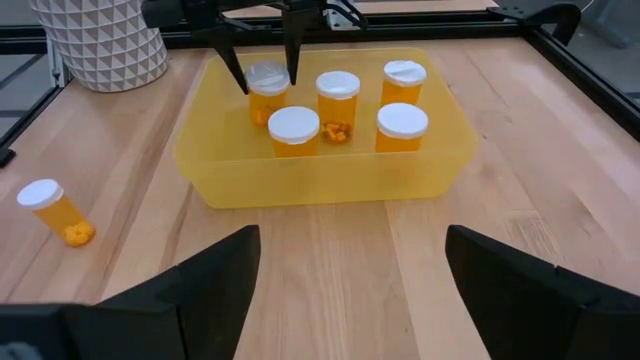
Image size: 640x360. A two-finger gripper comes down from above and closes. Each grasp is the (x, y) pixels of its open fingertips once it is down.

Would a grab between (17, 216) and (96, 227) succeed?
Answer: Yes

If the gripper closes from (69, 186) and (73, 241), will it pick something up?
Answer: Yes

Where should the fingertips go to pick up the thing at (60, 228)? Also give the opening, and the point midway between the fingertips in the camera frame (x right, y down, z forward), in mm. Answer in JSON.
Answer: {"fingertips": [[30, 235], [90, 197]], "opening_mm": 48, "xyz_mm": [-212, 28, 262]}

